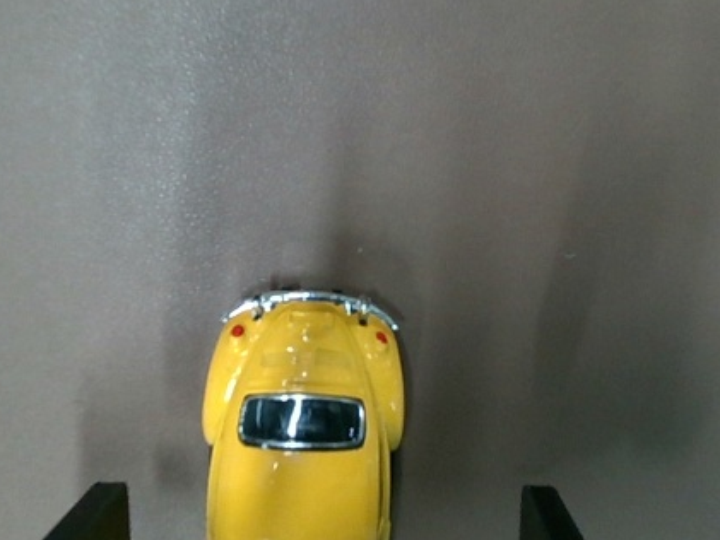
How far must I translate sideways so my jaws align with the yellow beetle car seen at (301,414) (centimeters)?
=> 0.3 centimeters left
